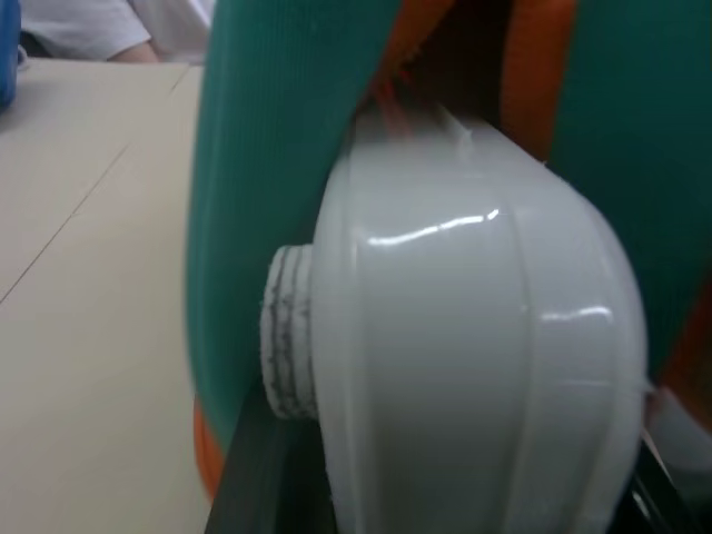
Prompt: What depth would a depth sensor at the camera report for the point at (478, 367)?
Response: 58 millimetres.

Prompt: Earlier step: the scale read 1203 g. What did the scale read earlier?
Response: The scale read 1203 g.

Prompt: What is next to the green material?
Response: A glossy white rounded object is next to the green material.

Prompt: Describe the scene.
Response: A glossy white rounded object fills much of the close-up view, with a ridged white round part sticking out of its left side. Green material with orange edging surrounds it. A pale surface with dark seam lines lies to the left, and part of a person in light clothing shows at the top left.

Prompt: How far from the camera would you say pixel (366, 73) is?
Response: 64 millimetres.

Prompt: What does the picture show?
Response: A close-up of a shiny white rounded object against green material with orange trim, beside a pale surface.

